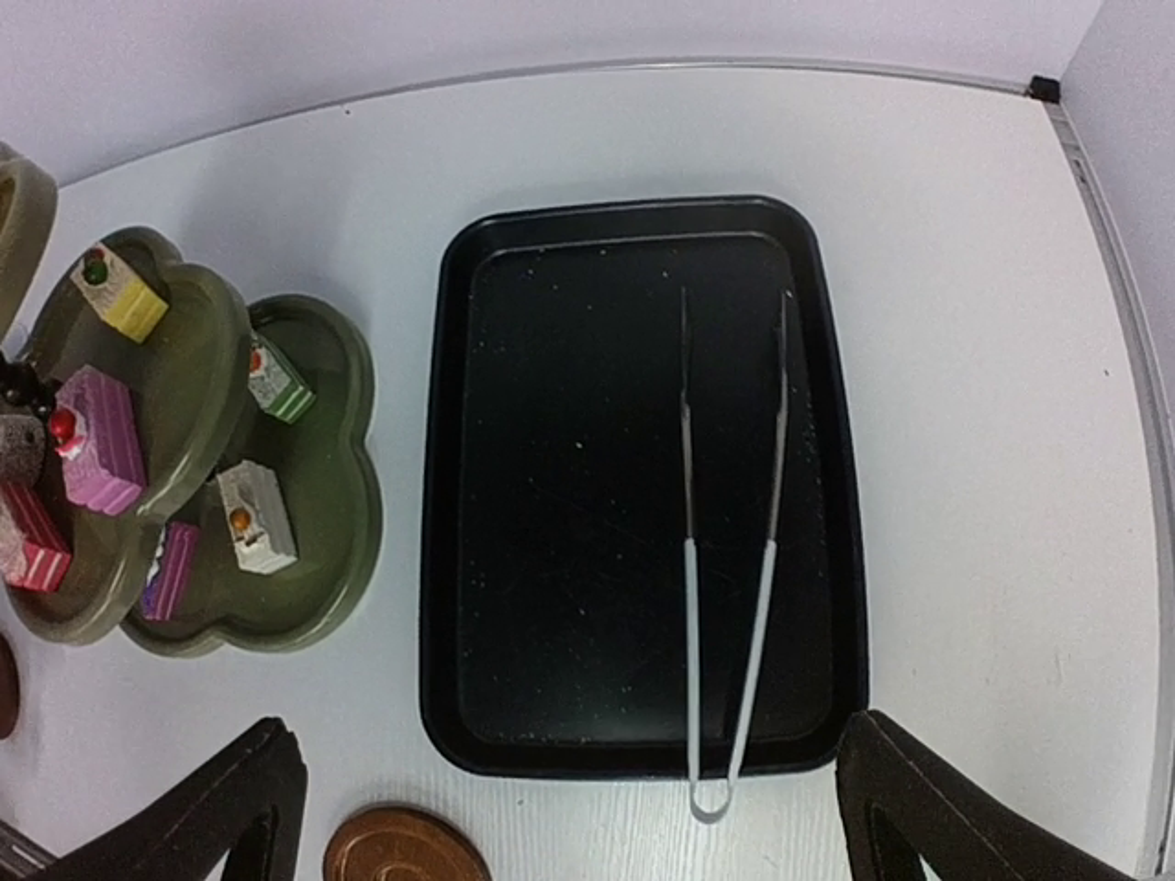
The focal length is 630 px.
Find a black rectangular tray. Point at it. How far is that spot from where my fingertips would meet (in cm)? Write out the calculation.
Where the fingertips would meet: pixel (570, 763), depth ≈ 9.3 cm
Black rectangular tray: pixel (553, 588), depth ≈ 35.1 cm
Forward = object depth - fingertip depth = 35.1 - 9.3 = 25.8 cm
Right of the fingertips ≈ -1.1 cm
Down from the fingertips ≈ 3.1 cm
Total distance = sqrt(forward^2 + right^2 + down^2) = sqrt(25.8^2 + (-1.1)^2 + 3.1^2) = 26.0 cm
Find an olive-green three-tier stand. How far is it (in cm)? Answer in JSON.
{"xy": [202, 423], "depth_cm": 24.3}
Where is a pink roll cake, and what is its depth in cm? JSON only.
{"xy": [92, 423], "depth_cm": 23.3}
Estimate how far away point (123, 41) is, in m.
0.398
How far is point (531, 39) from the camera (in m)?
0.457
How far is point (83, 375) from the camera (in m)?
0.242
